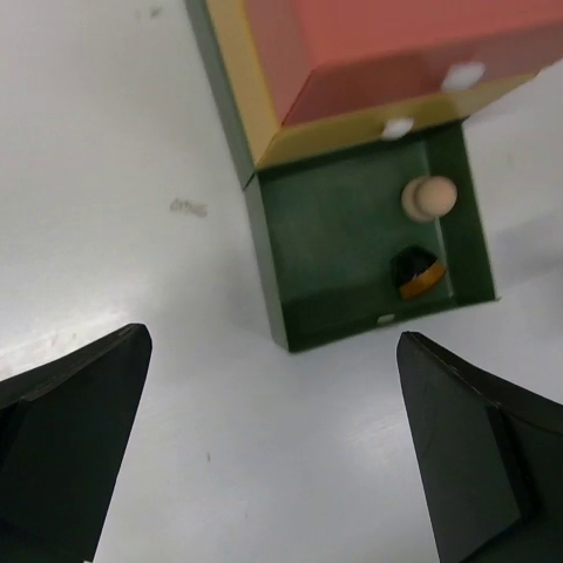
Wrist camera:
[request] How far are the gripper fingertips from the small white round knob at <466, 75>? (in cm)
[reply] 18 cm.
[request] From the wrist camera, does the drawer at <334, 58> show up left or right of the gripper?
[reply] Right.
